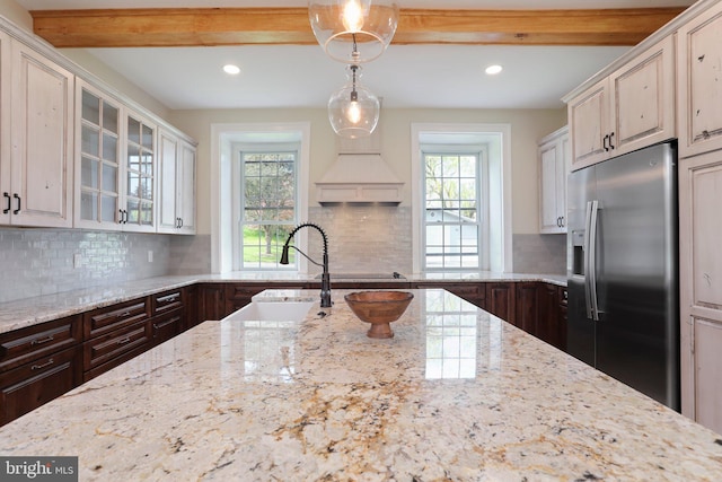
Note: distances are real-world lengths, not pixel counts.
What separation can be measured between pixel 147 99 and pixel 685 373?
4.79 metres

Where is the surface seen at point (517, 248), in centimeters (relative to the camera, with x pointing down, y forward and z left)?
(9, 422, -180)

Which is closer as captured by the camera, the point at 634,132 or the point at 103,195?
the point at 634,132

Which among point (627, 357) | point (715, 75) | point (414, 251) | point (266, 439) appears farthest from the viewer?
point (414, 251)

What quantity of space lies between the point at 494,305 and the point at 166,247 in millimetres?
3617

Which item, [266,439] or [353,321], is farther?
[353,321]

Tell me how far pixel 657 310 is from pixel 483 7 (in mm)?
2136

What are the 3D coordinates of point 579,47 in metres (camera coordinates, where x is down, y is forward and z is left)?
(-1.53, 2.91, -1.73)

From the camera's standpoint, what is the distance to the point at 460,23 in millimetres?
2461

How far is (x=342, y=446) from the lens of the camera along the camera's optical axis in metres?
0.56

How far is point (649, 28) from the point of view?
2.47m

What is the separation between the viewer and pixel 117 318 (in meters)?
2.44

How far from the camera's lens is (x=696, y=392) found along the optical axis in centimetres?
181

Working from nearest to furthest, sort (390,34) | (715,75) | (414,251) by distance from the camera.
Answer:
(390,34)
(715,75)
(414,251)

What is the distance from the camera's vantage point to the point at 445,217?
4641 mm

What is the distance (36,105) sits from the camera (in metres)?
2.08

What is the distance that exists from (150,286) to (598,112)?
12.2ft

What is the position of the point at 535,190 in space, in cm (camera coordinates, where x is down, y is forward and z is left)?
(-58, 421, -200)

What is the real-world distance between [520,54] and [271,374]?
3208 mm

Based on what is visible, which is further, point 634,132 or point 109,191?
point 109,191

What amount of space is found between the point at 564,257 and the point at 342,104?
11.1ft

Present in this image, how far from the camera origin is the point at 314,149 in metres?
4.15

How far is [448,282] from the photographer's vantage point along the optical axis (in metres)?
3.61
